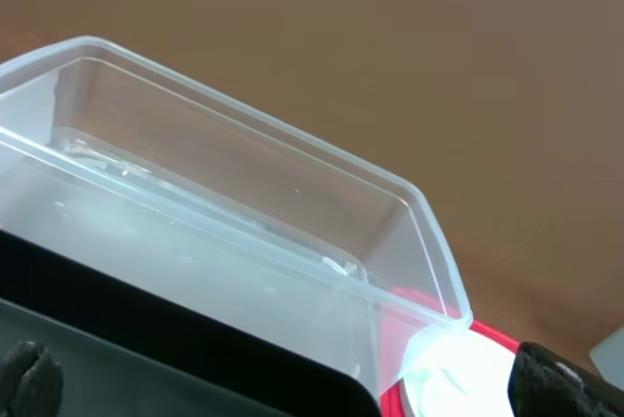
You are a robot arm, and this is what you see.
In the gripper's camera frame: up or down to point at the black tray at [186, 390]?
Head down to aim at the black tray at [186, 390].

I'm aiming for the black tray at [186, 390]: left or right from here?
The black tray at [186, 390]? left.

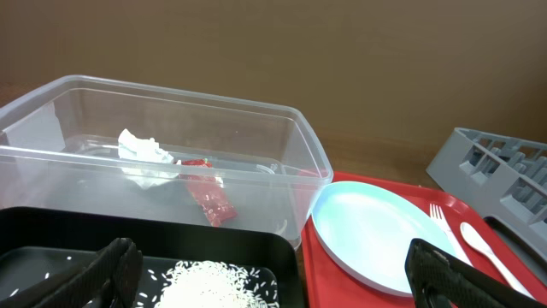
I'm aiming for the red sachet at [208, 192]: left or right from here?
The red sachet at [208, 192]? left.

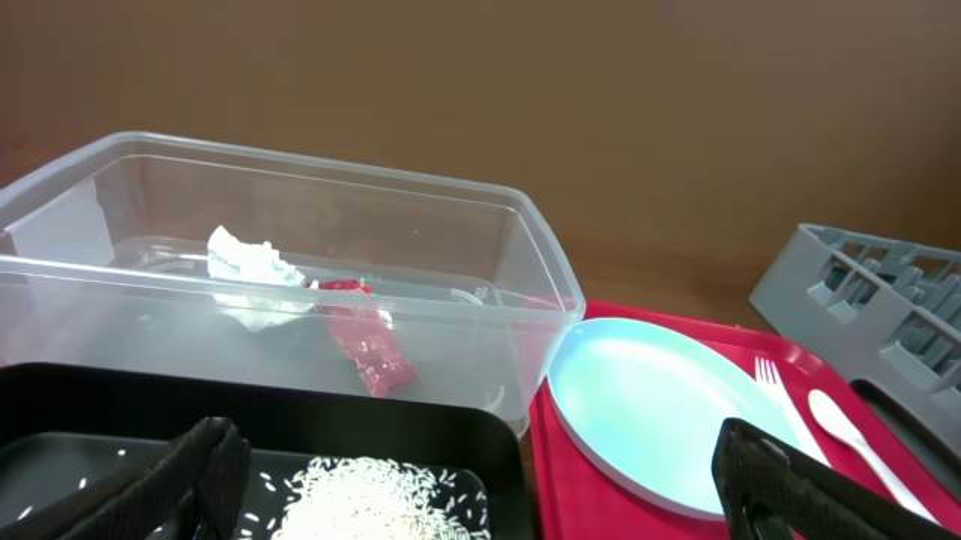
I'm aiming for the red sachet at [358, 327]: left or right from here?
The red sachet at [358, 327]? left.

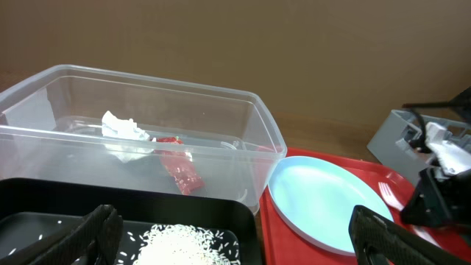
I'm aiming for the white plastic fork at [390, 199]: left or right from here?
The white plastic fork at [390, 199]? right.

